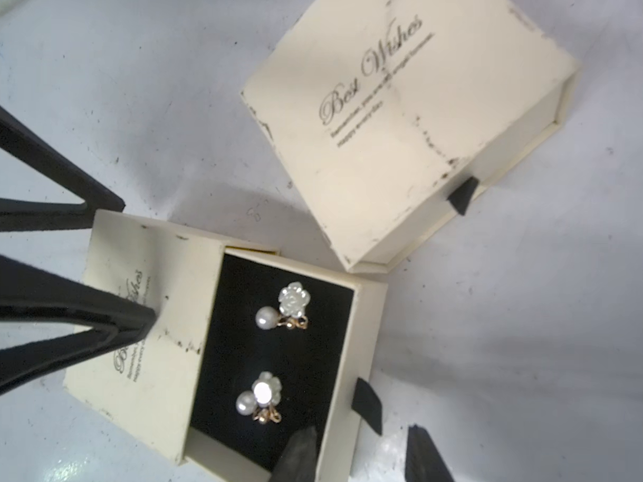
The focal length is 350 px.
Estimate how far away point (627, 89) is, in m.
0.113
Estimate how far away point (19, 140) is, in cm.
14.2
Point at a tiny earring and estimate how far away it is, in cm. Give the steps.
Pixel: (257, 403)
Edge pixels: (258, 377), (258, 421)
Apparent span = 421 - 377 = 44 px
Physical span: about 1.6 cm
Distance = focal length * physical span / apparent span = 350 * 1.6 / 44 = 12.7 cm
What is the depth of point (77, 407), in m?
0.206
